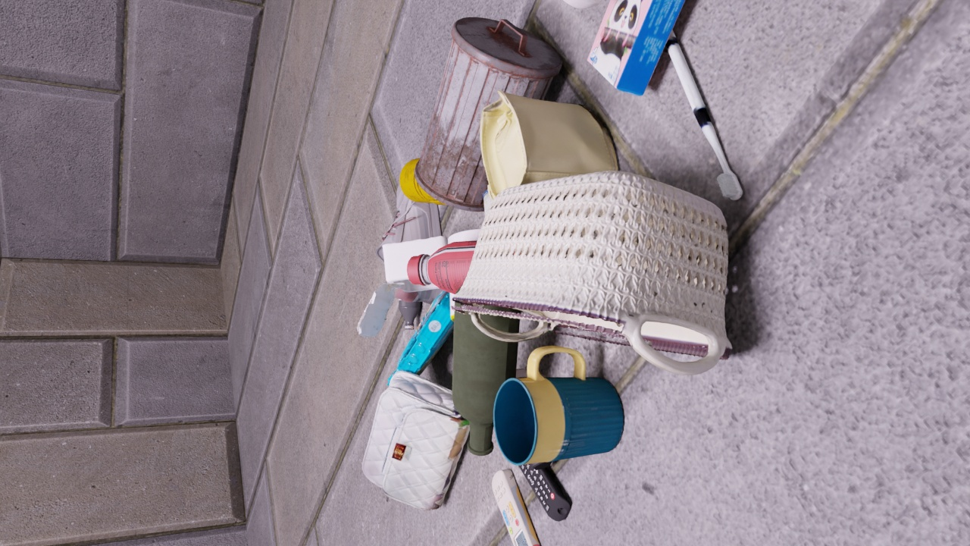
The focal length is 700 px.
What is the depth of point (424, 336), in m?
0.985
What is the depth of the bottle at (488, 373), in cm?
77.9
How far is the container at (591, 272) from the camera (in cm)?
60.9
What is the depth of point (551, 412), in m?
0.655
